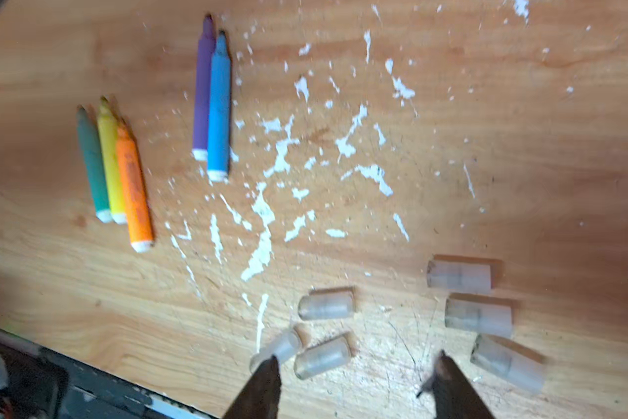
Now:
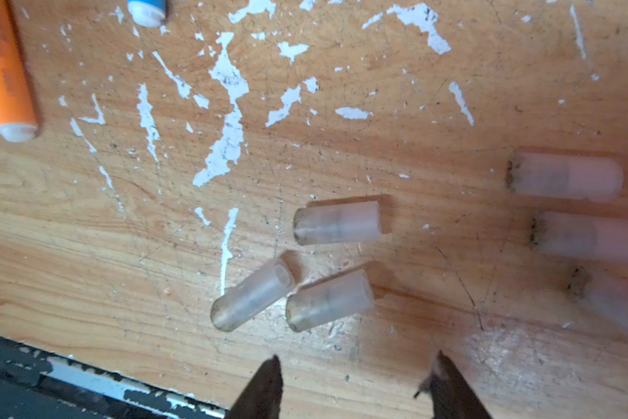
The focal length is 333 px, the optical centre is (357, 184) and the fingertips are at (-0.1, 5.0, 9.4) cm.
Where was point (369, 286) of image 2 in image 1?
[347, 349]
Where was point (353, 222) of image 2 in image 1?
[335, 305]
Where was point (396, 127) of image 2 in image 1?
[362, 242]
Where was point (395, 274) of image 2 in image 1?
[363, 341]
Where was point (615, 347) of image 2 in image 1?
[508, 396]
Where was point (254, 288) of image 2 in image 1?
[276, 349]
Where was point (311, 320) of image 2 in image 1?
[309, 371]
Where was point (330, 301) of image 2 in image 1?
[321, 358]
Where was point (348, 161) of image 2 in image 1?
[334, 264]
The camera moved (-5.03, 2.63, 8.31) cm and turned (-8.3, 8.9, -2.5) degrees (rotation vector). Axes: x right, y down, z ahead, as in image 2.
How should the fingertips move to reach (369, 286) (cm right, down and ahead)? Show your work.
In image 1: (347, 349)
Lens distortion: small
With the camera's turn undone = (347, 349) rotated by (8.3, -8.9, 2.5) degrees = (291, 293)
Disparity in x = 291 - 369 = -78 px
Pixels from centre = 291 - 357 = -66 px
Depth = (focal length * move right - pixels from centre * move ahead) / disparity = (333 * (-5.03) - (-66) * 8.31) / (-78) = (-1674.99 - (-548.46)) / (-78) = -1126.53 / (-78) = 14.4 cm
Right of the camera: about 0.5 cm
Down from the camera: about 4.1 cm
From the fingertips = (right, down, depth) - fingertips = (0.5, 4.1, 14.4) - (-0.1, 5.0, 9.4) = (0.6, -0.9, 5.0) cm
Between the fingers? no
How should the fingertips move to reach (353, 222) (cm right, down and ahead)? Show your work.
In image 1: (335, 305)
Lens distortion: small
With the camera's turn undone = (335, 305) rotated by (8.3, -8.9, 2.5) degrees = (280, 253)
Disparity in x = 280 - 353 = -73 px
Pixels from centre = 280 - 357 = -77 px
Depth = (focal length * move right - pixels from centre * move ahead) / disparity = (333 * (-5.03) - (-77) * 8.31) / (-73) = (-1674.99 - (-639.87)) / (-73) = -1035.12 / (-73) = 14.2 cm
Right of the camera = (x - centre x) * depth / focal length = (353 - 357) * 14.2 / 333 = -0.2 cm
Down from the camera = (y - centre y) * depth / focal length = (222 - 184) * 14.2 / 333 = 1.6 cm
From the fingertips = (right, down, depth) - fingertips = (-0.2, 1.6, 14.2) - (-0.1, 5.0, 9.4) = (-0.1, -3.4, 4.8) cm
Between the fingers? no
